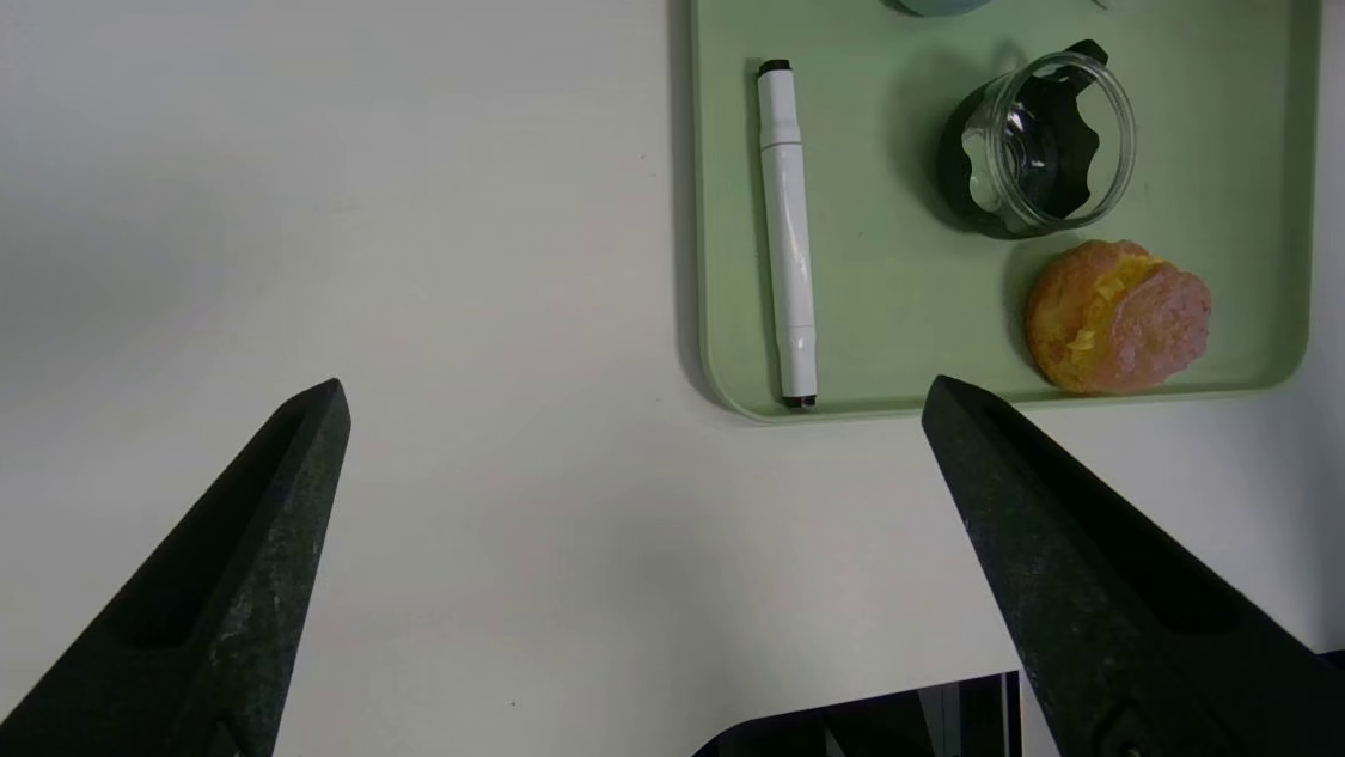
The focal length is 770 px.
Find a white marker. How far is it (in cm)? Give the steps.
Location: (774, 81)
Edge pixels: (775, 59), (800, 407)
Apparent size = √((800 − 775)² + (407 − 59)²) = 349 px
True size ≈ 15.5 cm
Depth = focal length × true size ÷ apparent size = 770 × 15.5 ÷ 349 = 34.2 cm
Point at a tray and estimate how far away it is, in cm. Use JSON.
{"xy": [922, 285], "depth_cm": 37.7}
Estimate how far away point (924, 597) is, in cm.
39.1
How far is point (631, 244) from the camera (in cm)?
34.2
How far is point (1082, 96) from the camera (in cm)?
35.7
